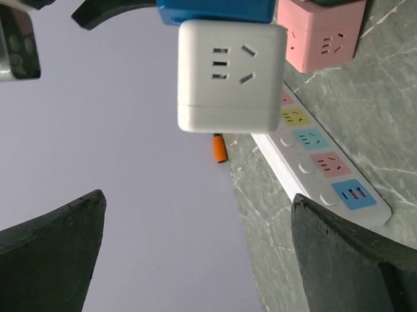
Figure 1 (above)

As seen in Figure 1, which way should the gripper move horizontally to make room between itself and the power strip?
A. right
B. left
B.
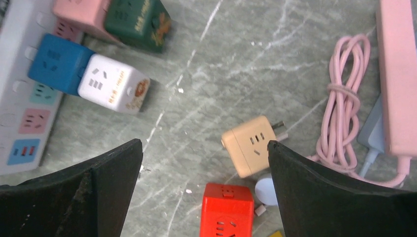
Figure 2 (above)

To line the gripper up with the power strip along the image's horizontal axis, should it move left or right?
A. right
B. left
B.
